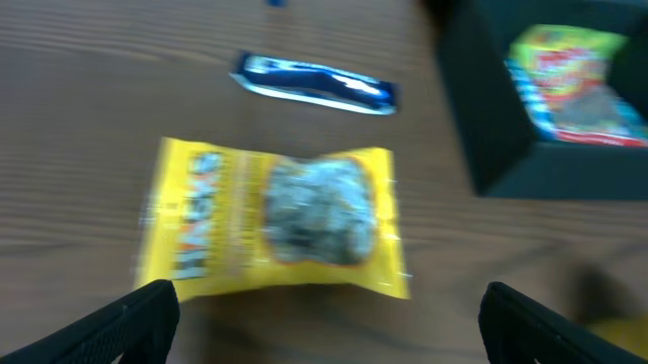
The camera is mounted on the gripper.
Q: Given the gripper's current pointing direction, how far ahead of the fingertips is the blue Oreo pack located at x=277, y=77 in millimeters? A rough figure will do.
A: 227 millimetres
Q: To center the gripper on the blue Oreo pack, go left or right?
A: left
Q: Looking at this wrist-camera photo, should the end effector go up or down to be pointed right at the blue Oreo pack?
A: up
